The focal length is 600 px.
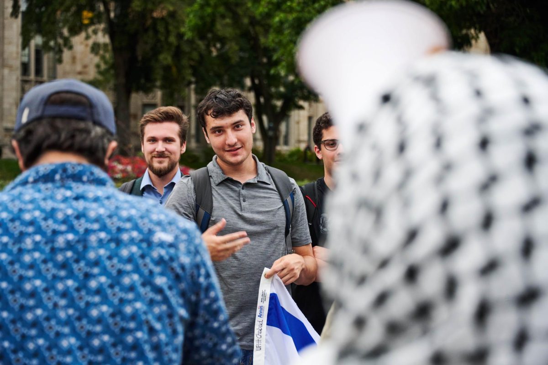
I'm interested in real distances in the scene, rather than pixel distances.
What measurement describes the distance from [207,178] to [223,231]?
0.33 meters

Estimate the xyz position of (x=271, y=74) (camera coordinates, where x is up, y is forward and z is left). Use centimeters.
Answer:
(517, 2862, 10)

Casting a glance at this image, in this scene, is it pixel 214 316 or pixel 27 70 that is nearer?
pixel 214 316

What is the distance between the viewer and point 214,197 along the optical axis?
11.0 ft

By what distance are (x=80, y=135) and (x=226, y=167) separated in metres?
1.92

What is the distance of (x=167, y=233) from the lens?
1.54m

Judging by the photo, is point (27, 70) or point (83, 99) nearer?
point (83, 99)

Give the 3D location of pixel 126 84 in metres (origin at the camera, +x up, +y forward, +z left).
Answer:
(4.31, 26.23, 6.48)

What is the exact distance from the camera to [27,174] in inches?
62.1

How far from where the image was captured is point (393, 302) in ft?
2.80

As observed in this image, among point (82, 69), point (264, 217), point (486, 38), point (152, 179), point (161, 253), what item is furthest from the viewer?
point (82, 69)

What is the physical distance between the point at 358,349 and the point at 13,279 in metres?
0.94

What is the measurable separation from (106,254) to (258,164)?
7.15ft

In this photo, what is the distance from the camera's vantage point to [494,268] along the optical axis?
0.83m

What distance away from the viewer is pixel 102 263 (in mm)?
1472

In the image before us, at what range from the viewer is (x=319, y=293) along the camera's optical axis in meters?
3.79

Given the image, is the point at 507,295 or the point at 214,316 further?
the point at 214,316

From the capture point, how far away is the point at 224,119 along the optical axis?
11.8 feet

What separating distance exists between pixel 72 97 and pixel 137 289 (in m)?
0.57

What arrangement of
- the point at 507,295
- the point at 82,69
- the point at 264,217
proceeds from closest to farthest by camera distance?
the point at 507,295
the point at 264,217
the point at 82,69

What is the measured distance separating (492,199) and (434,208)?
0.08m

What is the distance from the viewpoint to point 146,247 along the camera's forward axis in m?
1.51

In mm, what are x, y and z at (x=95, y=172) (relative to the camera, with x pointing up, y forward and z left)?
(28, 1606, 480)
